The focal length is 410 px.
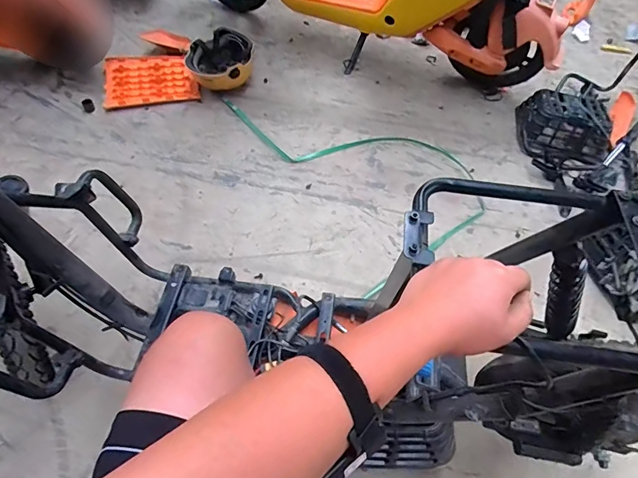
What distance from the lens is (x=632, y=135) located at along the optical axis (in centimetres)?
153.2

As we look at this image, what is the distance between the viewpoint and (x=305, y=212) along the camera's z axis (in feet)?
4.135

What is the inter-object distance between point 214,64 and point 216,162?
18.90 inches

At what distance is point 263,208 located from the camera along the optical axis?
4.107ft

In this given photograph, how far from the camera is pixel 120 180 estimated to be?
4.151 ft

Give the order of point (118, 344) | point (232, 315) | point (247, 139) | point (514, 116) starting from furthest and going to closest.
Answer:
point (514, 116)
point (247, 139)
point (118, 344)
point (232, 315)

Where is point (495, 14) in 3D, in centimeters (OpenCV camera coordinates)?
(58.6, -74.7, 137.2)

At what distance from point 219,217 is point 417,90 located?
98.6 cm

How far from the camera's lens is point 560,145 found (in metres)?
1.507

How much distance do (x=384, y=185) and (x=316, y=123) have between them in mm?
356

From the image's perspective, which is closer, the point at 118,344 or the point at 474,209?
the point at 118,344

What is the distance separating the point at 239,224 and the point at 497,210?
0.819 meters

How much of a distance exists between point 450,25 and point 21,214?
4.996 ft

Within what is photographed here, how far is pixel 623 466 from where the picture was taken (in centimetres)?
90.7

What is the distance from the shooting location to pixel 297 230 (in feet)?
3.975

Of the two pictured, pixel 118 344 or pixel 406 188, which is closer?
pixel 118 344

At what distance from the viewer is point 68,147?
1.242 m

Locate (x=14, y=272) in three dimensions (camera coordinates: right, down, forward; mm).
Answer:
(-513, 56, 692)

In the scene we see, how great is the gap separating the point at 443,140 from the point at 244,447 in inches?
56.07

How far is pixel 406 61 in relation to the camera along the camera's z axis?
1.790m

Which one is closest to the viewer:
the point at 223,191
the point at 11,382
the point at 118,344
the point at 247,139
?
the point at 11,382

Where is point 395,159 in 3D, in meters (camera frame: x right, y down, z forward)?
(0.265, -0.275, 1.419)

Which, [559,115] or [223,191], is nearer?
[223,191]
